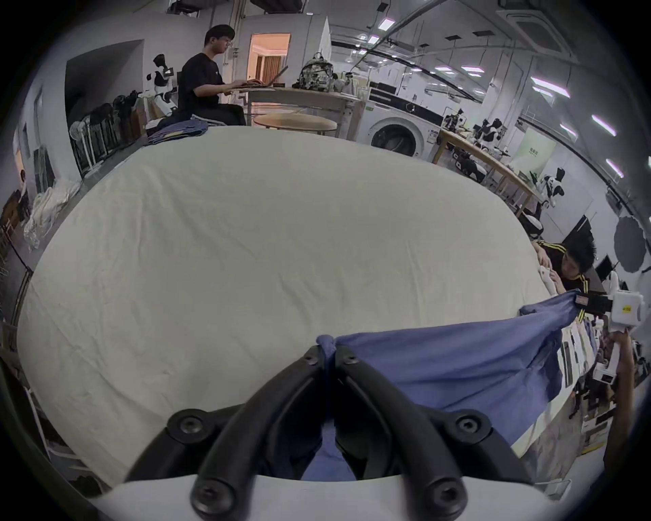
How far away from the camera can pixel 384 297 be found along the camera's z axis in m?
0.279

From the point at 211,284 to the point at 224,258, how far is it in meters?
0.045

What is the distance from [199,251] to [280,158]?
1.229 ft

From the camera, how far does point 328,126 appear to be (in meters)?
1.355

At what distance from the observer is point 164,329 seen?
0.177 m

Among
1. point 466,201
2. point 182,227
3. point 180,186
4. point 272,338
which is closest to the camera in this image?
point 272,338

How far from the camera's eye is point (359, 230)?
361 millimetres

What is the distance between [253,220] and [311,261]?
128 millimetres

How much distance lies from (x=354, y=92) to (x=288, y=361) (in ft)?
4.927

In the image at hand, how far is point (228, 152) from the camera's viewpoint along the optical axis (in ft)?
1.564

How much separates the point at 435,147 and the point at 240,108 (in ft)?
5.509

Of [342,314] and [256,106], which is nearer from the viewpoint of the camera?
[342,314]

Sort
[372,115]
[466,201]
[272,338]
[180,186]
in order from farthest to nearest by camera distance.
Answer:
[372,115]
[466,201]
[180,186]
[272,338]

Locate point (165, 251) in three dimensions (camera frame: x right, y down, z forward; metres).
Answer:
(-0.255, -0.015, 0.239)

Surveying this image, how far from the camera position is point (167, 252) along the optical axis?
0.239 m

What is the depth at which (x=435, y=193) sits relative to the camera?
0.577 m

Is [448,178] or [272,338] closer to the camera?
[272,338]

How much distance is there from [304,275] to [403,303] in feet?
0.517

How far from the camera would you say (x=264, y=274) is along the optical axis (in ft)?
0.856

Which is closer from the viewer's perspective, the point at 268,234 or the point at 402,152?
the point at 268,234

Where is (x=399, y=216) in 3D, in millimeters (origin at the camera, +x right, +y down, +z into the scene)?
(172, -103, 423)

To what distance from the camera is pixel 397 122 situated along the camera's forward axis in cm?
106.0

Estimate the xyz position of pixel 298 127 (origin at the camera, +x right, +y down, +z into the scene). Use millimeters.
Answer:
(-209, -1011, 1231)
